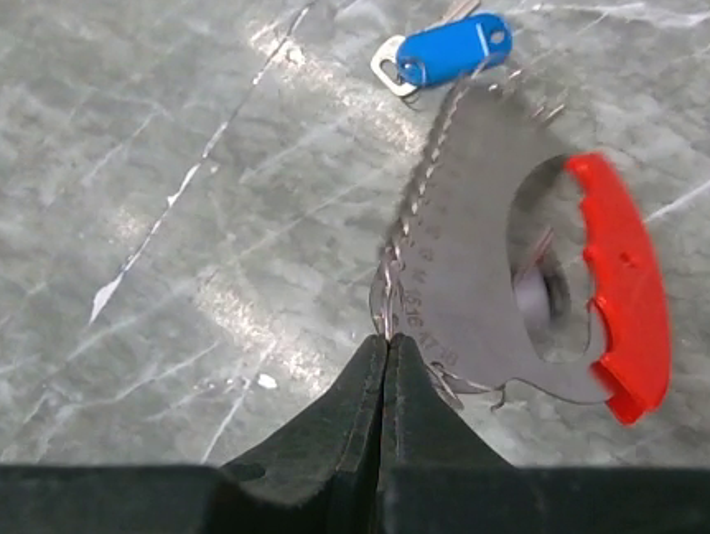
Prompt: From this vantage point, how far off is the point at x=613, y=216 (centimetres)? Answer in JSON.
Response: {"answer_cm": 21.5}

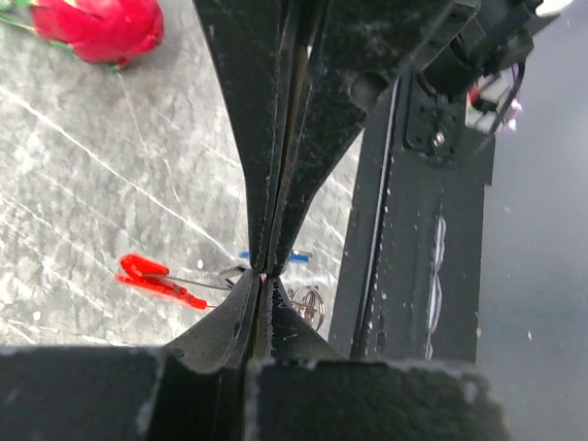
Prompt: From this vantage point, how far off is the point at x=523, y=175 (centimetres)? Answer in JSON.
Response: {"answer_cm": 48.1}

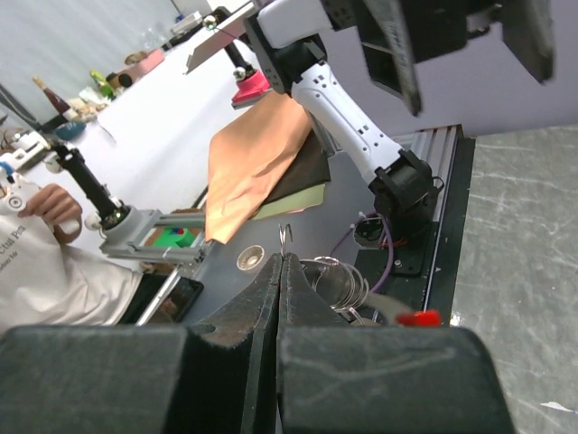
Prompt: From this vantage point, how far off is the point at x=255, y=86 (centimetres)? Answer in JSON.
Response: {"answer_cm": 137.0}

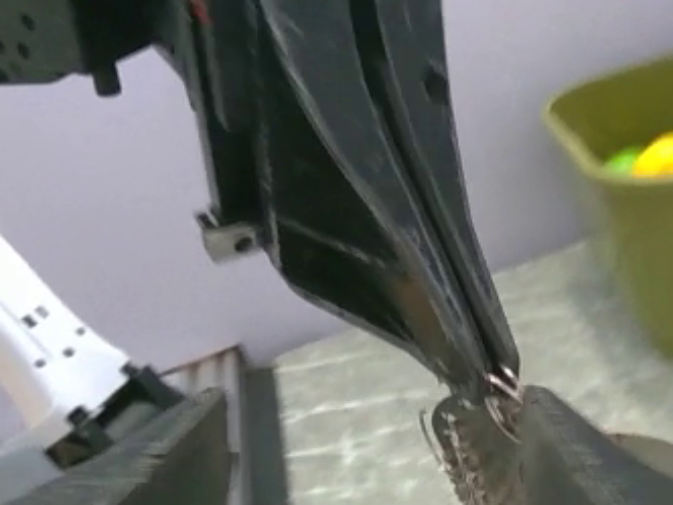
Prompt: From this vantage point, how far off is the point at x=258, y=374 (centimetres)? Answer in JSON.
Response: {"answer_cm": 79.7}

